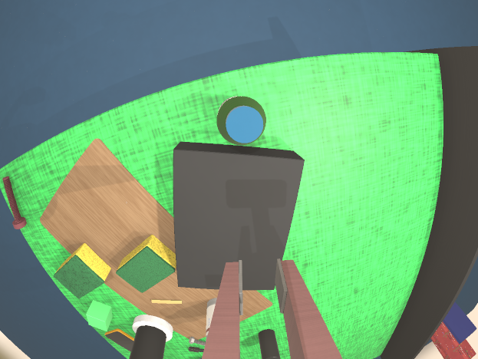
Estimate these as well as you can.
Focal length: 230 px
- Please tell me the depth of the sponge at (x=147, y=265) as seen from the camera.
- Around 30.0 cm.
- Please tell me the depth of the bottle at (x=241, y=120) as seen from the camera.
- Around 17.8 cm.
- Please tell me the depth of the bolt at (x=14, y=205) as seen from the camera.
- Around 27.1 cm.
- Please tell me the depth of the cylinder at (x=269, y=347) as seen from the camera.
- Around 38.8 cm.
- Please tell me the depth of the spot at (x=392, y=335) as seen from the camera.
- Around 54.6 cm.
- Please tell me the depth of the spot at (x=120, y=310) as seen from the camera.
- Around 39.0 cm.
